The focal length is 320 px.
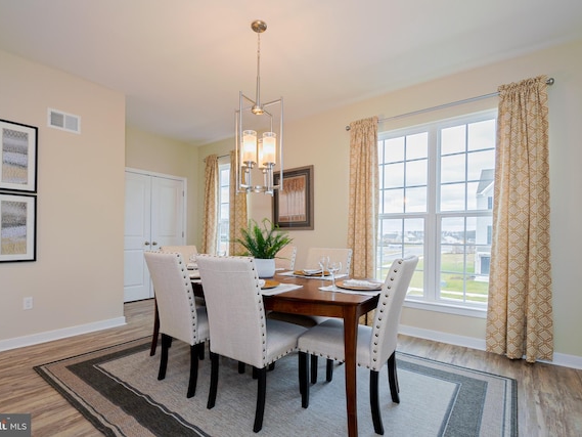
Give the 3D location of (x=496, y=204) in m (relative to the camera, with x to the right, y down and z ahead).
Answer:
(1.88, -0.13, 2.92)

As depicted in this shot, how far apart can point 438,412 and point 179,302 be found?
5.88 ft

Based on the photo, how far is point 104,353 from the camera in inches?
111

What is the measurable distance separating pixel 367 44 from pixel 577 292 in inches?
107

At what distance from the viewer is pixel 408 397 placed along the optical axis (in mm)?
2126

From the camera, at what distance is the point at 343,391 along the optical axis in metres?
2.19

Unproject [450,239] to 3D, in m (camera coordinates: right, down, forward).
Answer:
(1.67, 0.23, 3.34)

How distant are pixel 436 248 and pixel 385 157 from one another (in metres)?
1.21

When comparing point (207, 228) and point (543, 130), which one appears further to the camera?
point (207, 228)

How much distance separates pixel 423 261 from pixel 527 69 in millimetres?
2027

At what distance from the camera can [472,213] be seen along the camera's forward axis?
321cm

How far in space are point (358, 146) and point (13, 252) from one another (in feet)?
12.1

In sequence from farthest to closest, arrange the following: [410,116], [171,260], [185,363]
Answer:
[410,116] → [185,363] → [171,260]

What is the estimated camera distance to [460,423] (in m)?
1.86

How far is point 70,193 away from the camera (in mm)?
3346

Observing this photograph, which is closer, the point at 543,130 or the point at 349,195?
the point at 543,130

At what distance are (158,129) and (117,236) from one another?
6.93ft

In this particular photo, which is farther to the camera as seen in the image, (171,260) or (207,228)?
(207,228)

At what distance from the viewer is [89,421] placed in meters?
1.83

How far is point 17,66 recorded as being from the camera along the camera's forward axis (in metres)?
2.99

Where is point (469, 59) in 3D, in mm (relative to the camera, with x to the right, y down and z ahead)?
(1679, -1488, 2999)

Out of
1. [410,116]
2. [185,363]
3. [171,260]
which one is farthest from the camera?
[410,116]

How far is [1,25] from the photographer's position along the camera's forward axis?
8.26ft
